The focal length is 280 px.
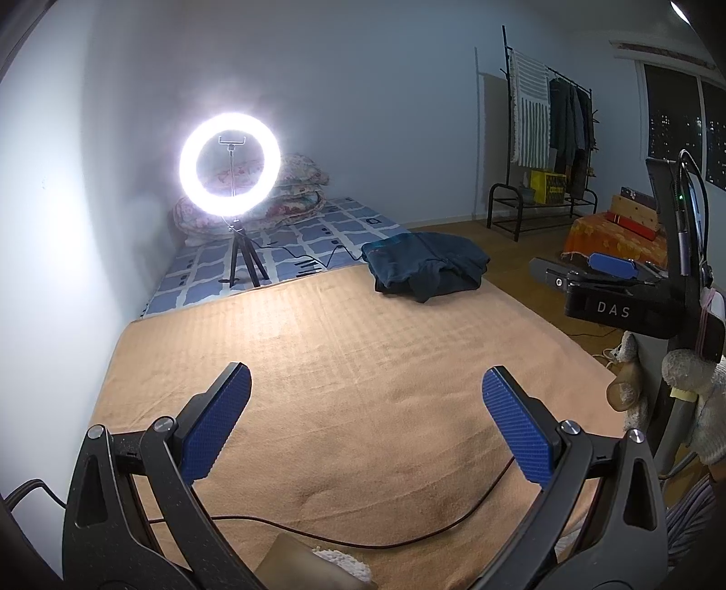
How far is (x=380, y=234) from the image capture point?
1121 mm

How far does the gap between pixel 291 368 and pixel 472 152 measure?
7.786 ft

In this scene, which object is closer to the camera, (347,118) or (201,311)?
(201,311)

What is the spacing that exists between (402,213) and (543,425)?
218.7 centimetres

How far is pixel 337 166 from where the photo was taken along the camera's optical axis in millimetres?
1784

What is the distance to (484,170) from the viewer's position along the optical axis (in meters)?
2.241

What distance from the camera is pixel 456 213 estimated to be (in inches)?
92.12

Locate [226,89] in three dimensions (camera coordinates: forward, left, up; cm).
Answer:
(122.9, 84.1, 121.6)

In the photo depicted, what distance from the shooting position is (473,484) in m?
0.271

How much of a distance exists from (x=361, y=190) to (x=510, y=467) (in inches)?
75.49

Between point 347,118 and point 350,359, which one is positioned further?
point 347,118

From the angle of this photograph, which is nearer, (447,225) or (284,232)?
(284,232)

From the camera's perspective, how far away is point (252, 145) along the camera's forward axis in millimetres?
650

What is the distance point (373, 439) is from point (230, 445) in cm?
20.9

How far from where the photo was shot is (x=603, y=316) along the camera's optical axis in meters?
0.102

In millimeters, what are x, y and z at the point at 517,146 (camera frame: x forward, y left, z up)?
(1725, -1186, 1100)

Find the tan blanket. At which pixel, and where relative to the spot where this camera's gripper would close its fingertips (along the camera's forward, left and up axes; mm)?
(345,363), offset (351, 33, -97)

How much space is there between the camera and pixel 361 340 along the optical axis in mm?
536
